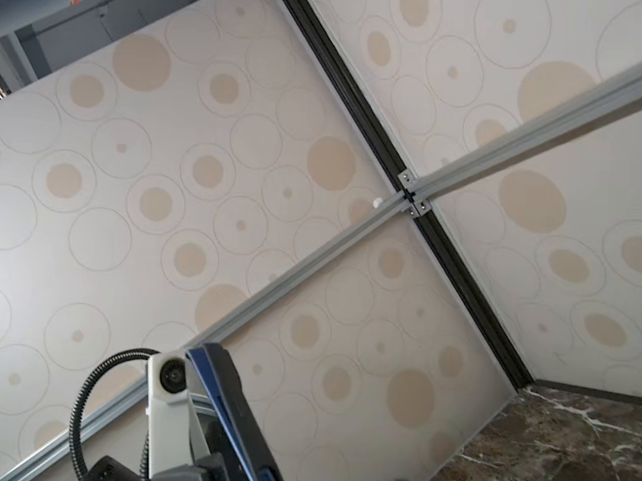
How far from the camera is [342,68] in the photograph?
0.905 meters

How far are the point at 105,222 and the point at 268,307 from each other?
0.323 m

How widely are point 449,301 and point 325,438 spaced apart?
0.365 meters

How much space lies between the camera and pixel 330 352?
32.49 inches

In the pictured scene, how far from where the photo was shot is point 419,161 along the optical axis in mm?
883

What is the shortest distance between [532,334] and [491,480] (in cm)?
27.9

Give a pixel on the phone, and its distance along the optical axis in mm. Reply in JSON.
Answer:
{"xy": [243, 430], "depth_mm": 155}

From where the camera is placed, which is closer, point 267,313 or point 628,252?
point 628,252

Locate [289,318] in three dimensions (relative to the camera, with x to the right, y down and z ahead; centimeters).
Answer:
(-6.3, 13.9, 80.6)

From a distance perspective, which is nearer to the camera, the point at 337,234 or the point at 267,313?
the point at 267,313

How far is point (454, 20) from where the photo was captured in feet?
2.209

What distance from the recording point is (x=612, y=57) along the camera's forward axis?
547 mm

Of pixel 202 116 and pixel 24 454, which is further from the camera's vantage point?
pixel 202 116

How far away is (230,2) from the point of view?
862 millimetres

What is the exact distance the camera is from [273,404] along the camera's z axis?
2.527 ft

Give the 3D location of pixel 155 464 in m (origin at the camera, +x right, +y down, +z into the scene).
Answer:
(-0.106, 0.134, 0.258)

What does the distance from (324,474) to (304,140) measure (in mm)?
596

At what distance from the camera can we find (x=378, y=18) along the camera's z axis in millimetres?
785
